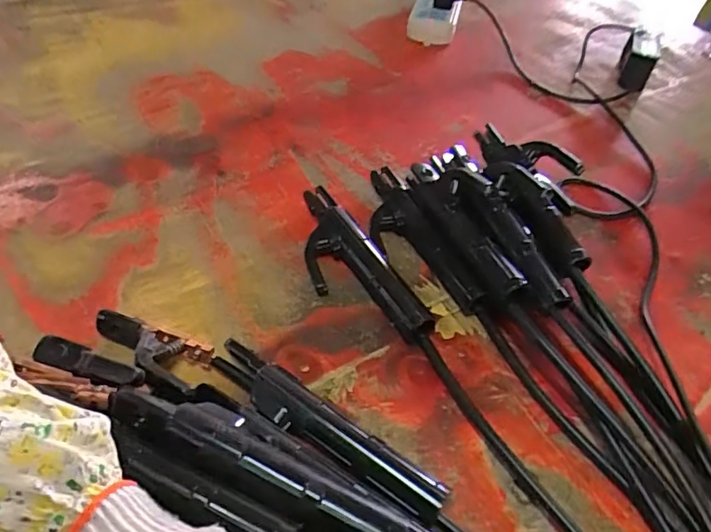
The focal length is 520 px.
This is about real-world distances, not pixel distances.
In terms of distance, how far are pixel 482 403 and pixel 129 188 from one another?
1.361 feet

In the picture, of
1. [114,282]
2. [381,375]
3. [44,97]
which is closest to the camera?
[381,375]

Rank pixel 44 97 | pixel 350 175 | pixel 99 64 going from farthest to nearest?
pixel 99 64
pixel 44 97
pixel 350 175

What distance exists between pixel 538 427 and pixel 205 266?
1.043 ft

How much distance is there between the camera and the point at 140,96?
26.83 inches

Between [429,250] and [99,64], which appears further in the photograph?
[99,64]

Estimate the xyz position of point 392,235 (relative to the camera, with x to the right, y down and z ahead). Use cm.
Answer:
(3.7, -3.1, 52.2)

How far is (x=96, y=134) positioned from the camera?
61.8cm

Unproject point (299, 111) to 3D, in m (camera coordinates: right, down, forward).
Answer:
(-0.071, -0.197, 0.660)

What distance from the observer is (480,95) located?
2.417 ft

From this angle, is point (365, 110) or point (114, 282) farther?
point (365, 110)

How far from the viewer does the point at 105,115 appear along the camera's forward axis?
2.117ft

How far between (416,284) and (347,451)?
0.185 m

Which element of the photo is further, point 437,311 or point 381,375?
point 437,311

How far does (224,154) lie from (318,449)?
1.258ft

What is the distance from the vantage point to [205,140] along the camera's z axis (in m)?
0.620

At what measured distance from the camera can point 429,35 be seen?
84.9cm

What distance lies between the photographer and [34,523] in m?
0.223

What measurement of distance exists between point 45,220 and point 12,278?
8.2cm

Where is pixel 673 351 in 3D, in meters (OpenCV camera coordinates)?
(0.276, 0.075, 0.450)

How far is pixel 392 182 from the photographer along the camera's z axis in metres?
0.540

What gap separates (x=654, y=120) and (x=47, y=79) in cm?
82.3

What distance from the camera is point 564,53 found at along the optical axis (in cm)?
86.9
